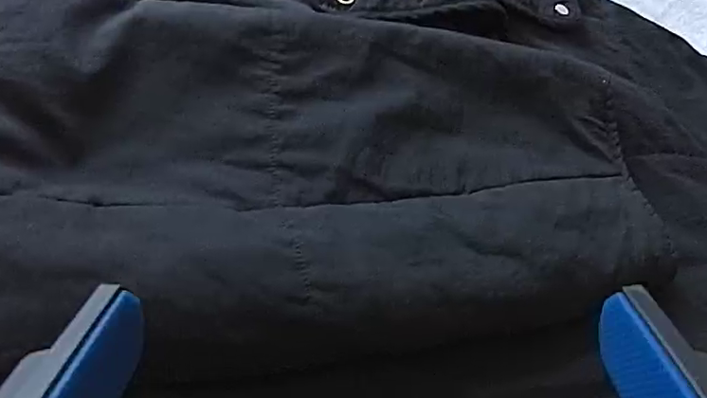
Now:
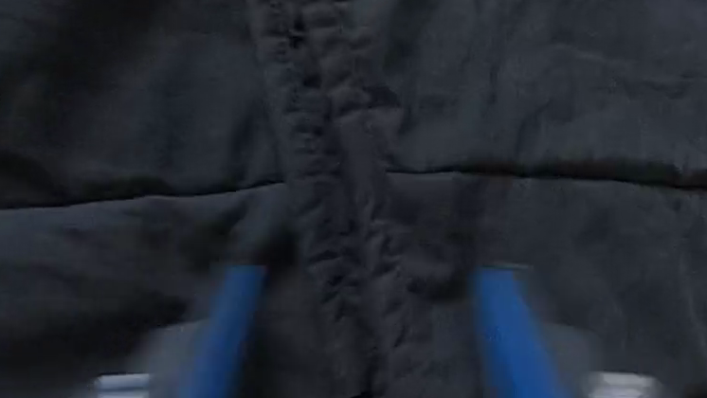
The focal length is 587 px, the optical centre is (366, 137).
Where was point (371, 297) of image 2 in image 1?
[525, 225]
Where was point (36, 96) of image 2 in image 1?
[371, 154]
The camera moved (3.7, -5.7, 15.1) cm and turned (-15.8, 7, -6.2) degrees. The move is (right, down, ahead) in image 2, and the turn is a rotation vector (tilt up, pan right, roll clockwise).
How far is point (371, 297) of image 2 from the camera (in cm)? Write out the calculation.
Same point in image 1: (525, 225)
Lens distortion: small
With the camera's turn undone = (525, 225) rotated by (15.8, -7, 6.2) degrees = (448, 74)
Parallax in y = 74 - 297 = -223 px
Pixels from centre = 74 - 137 = -63 px
Depth = (focal length * move down - pixels from centre * move ahead) / parallax = (587 * (-5.7) - (-63) * 15.1) / (-223) = (-3345.9 - (-951.3)) / (-223) = -2394.6 / (-223) = 10.7 cm
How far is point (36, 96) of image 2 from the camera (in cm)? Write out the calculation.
Same point in image 1: (371, 154)
Lens distortion: too large to triangulate
Depth ≈ 9.9 cm
